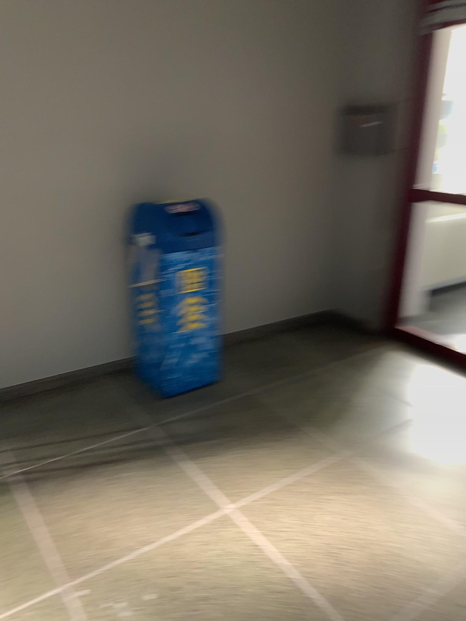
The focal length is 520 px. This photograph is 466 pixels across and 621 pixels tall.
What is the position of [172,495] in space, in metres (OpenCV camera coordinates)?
(-0.26, 0.78, 2.17)

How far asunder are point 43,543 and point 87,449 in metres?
0.59

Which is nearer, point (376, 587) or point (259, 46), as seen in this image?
point (376, 587)

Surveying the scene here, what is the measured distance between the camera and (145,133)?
2.93m

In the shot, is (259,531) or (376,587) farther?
(259,531)

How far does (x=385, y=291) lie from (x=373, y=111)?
1263 mm

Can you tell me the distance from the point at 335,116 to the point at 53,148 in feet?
6.60

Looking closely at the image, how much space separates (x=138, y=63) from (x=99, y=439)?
199 cm

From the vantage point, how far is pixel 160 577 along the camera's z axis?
69.7 inches

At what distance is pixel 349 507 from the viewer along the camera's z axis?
6.94 feet

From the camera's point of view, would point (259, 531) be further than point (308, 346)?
No

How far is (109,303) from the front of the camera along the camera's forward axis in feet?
10.2

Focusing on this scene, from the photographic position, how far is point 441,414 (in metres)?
2.79

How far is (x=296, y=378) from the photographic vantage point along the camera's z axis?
125 inches

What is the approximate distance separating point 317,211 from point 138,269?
157cm

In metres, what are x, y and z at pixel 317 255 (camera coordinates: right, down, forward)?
(0.65, -0.41, 3.97)

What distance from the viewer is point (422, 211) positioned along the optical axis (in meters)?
3.88

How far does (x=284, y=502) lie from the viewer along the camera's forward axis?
2131mm

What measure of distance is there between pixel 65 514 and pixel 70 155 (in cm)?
178

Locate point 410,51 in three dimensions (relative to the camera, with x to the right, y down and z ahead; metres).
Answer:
(1.14, -1.66, 3.34)

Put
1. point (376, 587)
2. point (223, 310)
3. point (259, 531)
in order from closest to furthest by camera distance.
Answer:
point (376, 587), point (259, 531), point (223, 310)

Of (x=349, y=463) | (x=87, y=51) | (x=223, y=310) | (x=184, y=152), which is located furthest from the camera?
(x=223, y=310)

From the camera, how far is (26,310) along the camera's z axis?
9.30 feet
